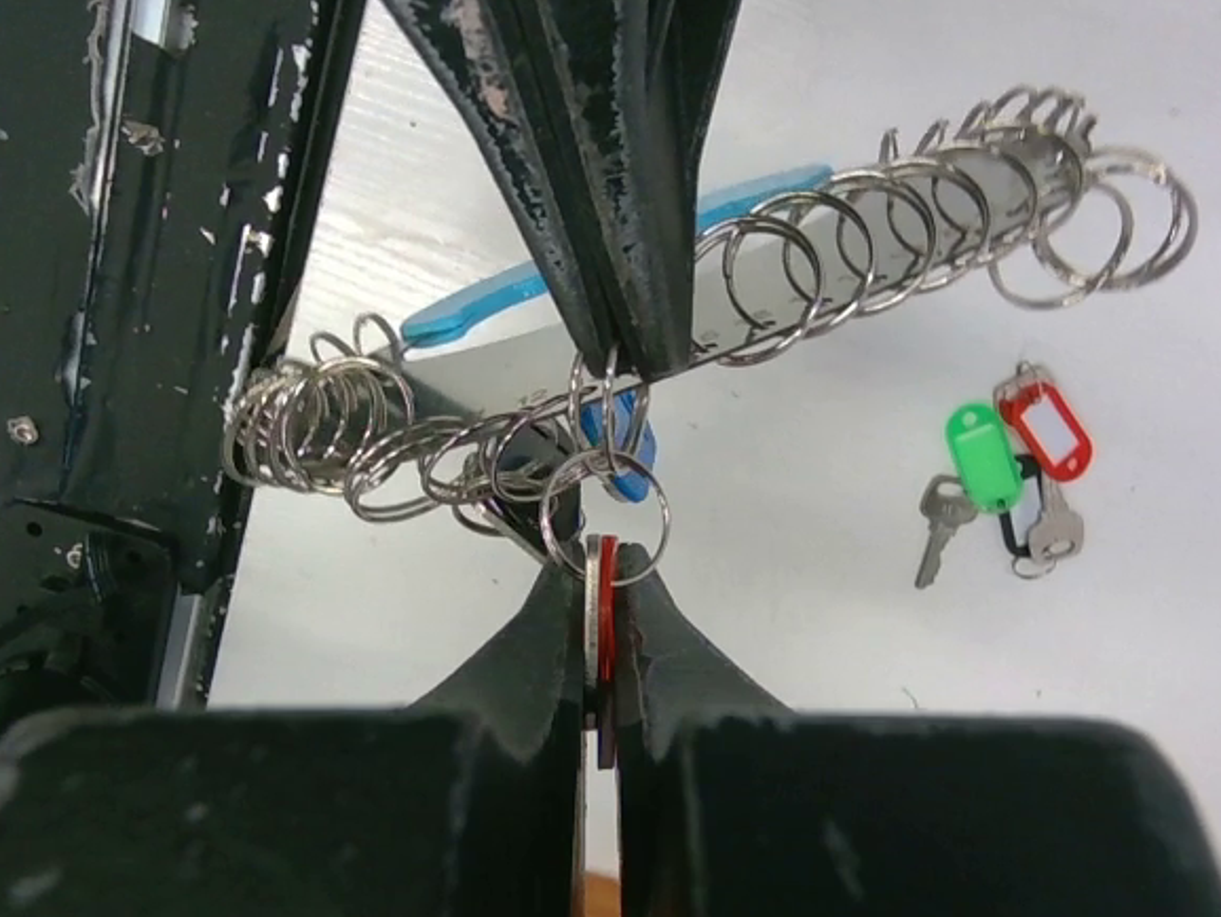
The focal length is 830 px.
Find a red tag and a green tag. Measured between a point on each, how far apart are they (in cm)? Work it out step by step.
Red tag: at (1034, 410), depth ≈ 32.7 cm
Green tag: at (979, 436), depth ≈ 33.2 cm
Gap in the image plane ≈ 2.2 cm
Depth gap = 33.2 - 32.7 = 0.5 cm
Total distance = sqrt(gap in the image plane^2 + depth gap^2) = sqrt(2.2^2 + 0.5^2) = 2.3 cm
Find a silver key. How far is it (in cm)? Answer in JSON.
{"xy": [1059, 531], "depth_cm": 34.8}
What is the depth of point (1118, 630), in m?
0.370
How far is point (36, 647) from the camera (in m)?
0.350
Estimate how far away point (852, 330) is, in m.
0.320
